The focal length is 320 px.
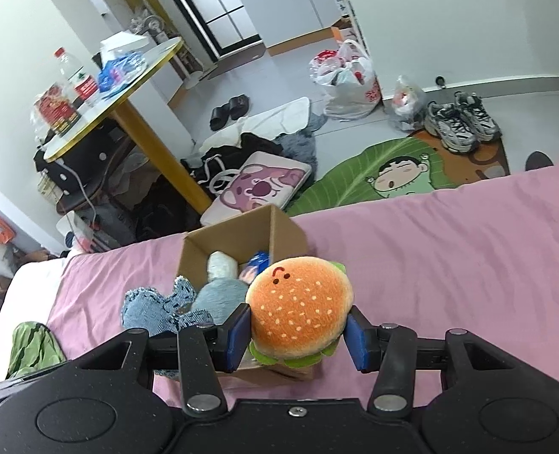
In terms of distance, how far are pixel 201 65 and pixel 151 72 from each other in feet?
8.075

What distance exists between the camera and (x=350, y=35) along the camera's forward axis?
1414mm

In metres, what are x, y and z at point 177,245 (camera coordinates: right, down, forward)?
(-0.191, 0.034, 0.574)

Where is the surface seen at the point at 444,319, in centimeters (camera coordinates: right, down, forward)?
(17.8, 10.0, 30.0)

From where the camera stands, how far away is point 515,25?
783 mm

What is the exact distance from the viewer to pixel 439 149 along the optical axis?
3.337 feet

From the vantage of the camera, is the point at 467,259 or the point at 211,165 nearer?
the point at 467,259

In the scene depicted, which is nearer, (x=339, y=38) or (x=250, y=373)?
(x=250, y=373)

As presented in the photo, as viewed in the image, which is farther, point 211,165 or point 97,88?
point 211,165

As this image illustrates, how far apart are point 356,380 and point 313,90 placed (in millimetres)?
1643

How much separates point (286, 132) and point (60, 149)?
1040mm

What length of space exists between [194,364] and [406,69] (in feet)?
4.399

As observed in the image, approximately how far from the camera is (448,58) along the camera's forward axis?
1006 mm

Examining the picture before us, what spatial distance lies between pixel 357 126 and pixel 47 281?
132.2 centimetres

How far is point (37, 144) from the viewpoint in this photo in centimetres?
121.4

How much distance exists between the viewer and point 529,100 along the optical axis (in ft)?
3.141

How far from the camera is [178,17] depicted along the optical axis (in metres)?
2.443

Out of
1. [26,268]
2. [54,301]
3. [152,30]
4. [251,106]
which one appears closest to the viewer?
[54,301]

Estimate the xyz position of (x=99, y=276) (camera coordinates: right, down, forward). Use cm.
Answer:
(-42.0, 11.1, 64.7)

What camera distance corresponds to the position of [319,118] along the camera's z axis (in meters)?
1.443

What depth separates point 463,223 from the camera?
1.154 feet

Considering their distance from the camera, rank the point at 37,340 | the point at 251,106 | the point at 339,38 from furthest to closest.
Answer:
the point at 251,106 > the point at 339,38 > the point at 37,340

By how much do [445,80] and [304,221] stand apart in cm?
107.4
